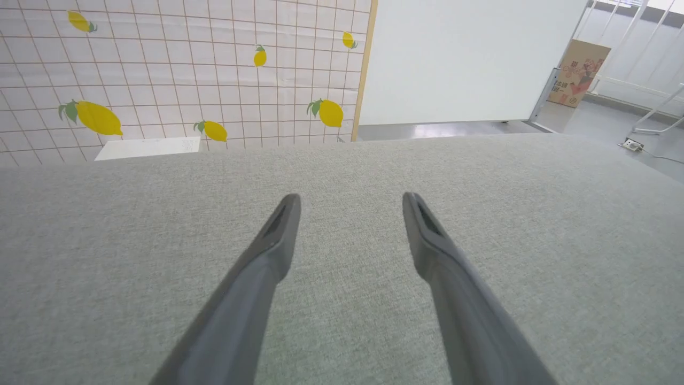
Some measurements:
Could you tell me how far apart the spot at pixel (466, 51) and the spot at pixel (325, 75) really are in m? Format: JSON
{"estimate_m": 0.693}
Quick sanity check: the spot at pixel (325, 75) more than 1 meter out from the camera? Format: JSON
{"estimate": false}
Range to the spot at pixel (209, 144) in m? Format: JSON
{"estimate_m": 0.739}
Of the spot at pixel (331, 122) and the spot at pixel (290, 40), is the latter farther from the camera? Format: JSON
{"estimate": false}
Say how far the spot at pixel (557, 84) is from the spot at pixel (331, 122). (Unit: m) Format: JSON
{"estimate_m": 2.639}
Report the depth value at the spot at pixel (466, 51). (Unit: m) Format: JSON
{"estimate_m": 1.061}
